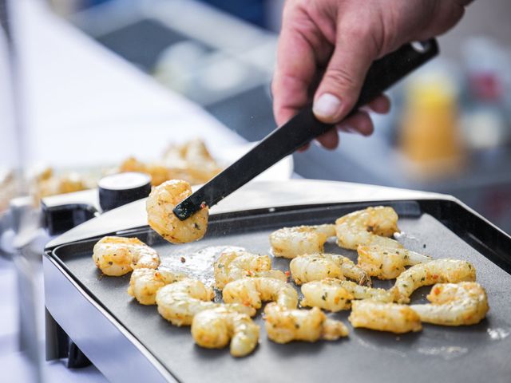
[request] Tell which is farther away: the cooked shrimp at (188, 302) or the black tongs. Answer in JSON.
[reply] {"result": "black tongs"}
[request] quick check: the point at (498, 327) or the point at (199, 157) closer to cam? Answer in JSON.
[reply] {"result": "point at (498, 327)"}
[request] I'm wondering how far the point at (295, 124) is from the cooked shrimp at (188, 302). (Unit: centimeters) Answer in JSON.
[reply] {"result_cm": 19.7}
[request] Let me know the depth of the point at (295, 124). (Unit: centimeters) Answer in JSON.
[reply] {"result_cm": 81.1}
[request] What is the true 3D distance from the black tongs at (305, 128) to the point at (320, 126)? (Unit: centimeters) Answer in JSON.
[reply] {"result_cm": 2.4}
[request] Need depth of the point at (320, 126) from the camera. (Unit: centimeters) Answer in JSON.
[reply] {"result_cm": 83.7}
